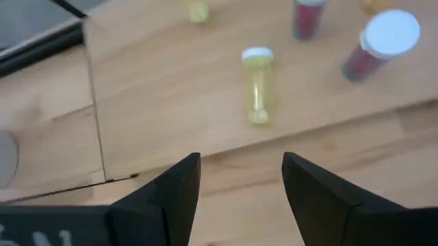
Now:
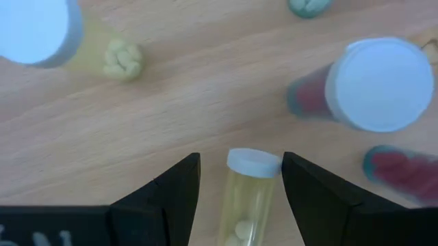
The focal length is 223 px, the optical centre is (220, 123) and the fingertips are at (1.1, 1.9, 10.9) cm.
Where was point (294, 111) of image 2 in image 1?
[296, 32]
